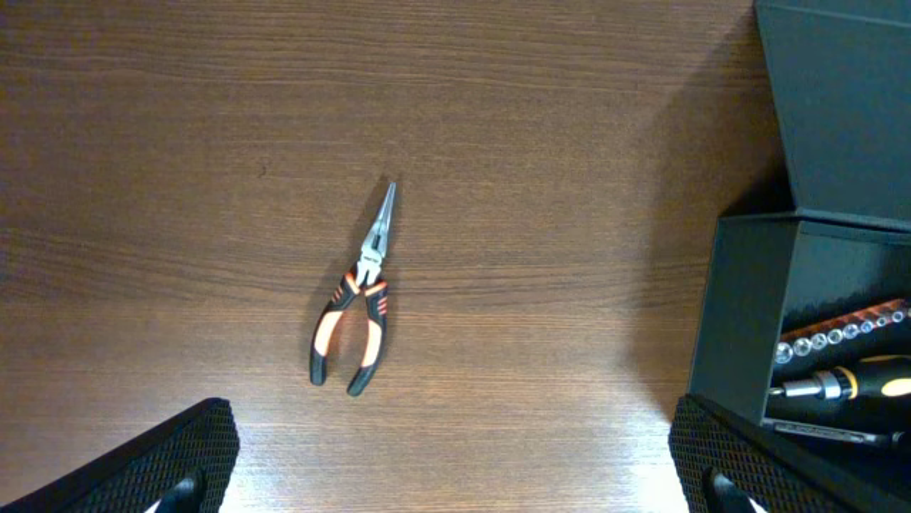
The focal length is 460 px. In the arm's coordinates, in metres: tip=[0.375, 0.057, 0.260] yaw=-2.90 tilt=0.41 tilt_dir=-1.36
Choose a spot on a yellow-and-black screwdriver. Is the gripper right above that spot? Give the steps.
Yellow-and-black screwdriver: at (877, 376)
Spot straight below the gripper: (449, 283)
Gap right in the picture ≈ 0.331 m
Gap up in the picture ≈ -0.067 m
Picture right, in the arm's axes = (cos(yaw), sin(yaw)) = (cos(-2.90), sin(-2.90)) = (-0.971, -0.239)
Picture up, in the arm's axes = (-sin(yaw), cos(yaw)) = (0.239, -0.971)
Move = gap right × picture right + gap up × picture up = 0.331 × (-0.971, -0.239) + (-0.067) × (0.239, -0.971) = (-0.337, -0.014) m
New position = tip + move = (0.375, 0.057) + (-0.337, -0.014) = (0.038, 0.043) m
Length of the move = √((-0.337)² + (-0.014)²) = 0.337 m
Lined up (within 0.02 m)? 0.337 ≥ 0.02, so no
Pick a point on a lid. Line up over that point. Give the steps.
Lid: at (836, 42)
Spot straight below the gripper: (449, 283)
Gap right in the picture ≈ 0.290 m
Gap up in the picture ≈ 0.188 m
Picture right, in the arm's axes = (cos(yaw), sin(yaw)) = (cos(-2.90), sin(-2.90)) = (-0.971, -0.239)
Picture up, in the arm's axes = (-sin(yaw), cos(yaw)) = (0.239, -0.971)
Move = gap right × picture right + gap up × picture up = 0.290 × (-0.971, -0.239) + 0.188 × (0.239, -0.971) = (-0.237, -0.252) m
New position = tip + move = (0.375, 0.057) + (-0.237, -0.252) = (0.138, -0.195) m
Length of the move = √((-0.237)² + (-0.252)²) = 0.346 m
Already lined up (within 0.02 m)? 0.346 ≥ 0.02, so no
